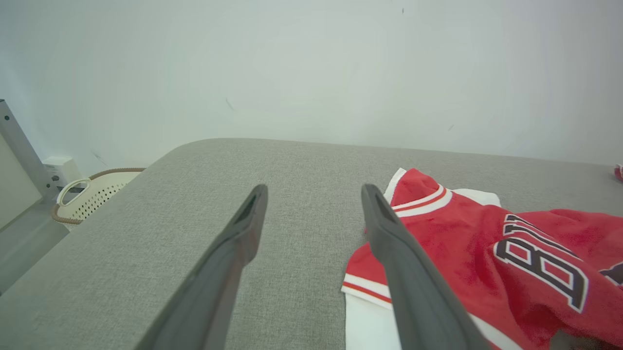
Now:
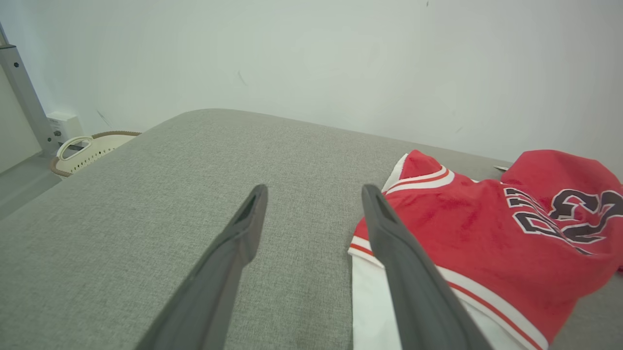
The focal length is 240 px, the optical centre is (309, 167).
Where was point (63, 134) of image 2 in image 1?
[61, 179]
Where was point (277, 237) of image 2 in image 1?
[277, 279]
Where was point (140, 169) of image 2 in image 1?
[137, 220]
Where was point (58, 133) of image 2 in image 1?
[56, 178]
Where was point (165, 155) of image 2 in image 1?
[160, 200]
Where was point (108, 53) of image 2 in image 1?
[95, 95]
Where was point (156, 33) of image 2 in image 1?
[140, 70]
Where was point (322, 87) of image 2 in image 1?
[310, 103]
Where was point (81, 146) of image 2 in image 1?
[80, 187]
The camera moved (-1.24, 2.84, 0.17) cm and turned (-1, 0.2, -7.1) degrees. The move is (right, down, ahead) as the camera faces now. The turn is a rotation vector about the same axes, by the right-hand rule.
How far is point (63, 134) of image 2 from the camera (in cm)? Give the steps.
Match in image 1: (61, 179)
Lens distortion: too large to triangulate
Depth ≈ 68.9 cm
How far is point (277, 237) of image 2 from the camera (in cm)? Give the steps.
Match in image 1: (277, 279)
Lens distortion: small
With the camera's turn undone = (277, 279) rotated by (1, -0.2, 7.1) degrees = (263, 269)
Shift in y = 269 - 237 = 32 px
Pixels from centre = 269 - 167 = 102 px
Depth = (focal length * move down - pixels from centre * move ahead) / shift = (240 * 2.84 - 102 * 0.17) / 32 = (681.6 - 17.34) / 32 = 664.26 / 32 = 20.8 cm
